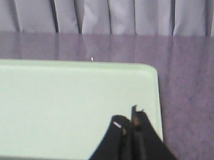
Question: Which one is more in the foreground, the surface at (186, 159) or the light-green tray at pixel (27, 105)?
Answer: the surface at (186, 159)

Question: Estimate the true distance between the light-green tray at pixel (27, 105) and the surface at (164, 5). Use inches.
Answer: 17.9 inches

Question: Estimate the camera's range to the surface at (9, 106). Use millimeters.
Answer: 421 millimeters

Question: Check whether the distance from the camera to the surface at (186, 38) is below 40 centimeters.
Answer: no

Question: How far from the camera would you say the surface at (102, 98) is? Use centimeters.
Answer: 43.5 centimeters

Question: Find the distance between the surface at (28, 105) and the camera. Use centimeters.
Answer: 42.3 centimeters

